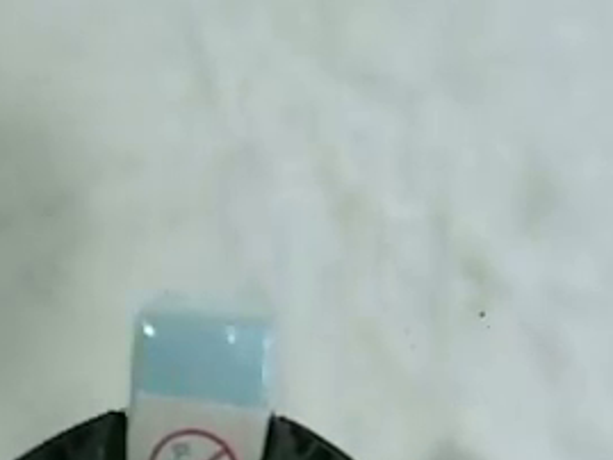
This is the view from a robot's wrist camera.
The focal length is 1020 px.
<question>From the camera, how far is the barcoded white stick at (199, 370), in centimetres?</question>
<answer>12.8 cm.</answer>
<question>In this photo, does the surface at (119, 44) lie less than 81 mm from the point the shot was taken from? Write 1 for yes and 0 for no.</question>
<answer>0</answer>
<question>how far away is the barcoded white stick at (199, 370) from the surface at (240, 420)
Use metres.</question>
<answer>0.008 m.</answer>
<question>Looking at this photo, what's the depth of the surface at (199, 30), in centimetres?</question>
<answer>19.6 cm.</answer>
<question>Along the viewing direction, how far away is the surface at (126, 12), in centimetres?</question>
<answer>19.6 cm.</answer>
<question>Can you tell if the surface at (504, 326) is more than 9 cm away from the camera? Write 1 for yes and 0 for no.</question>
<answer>1</answer>
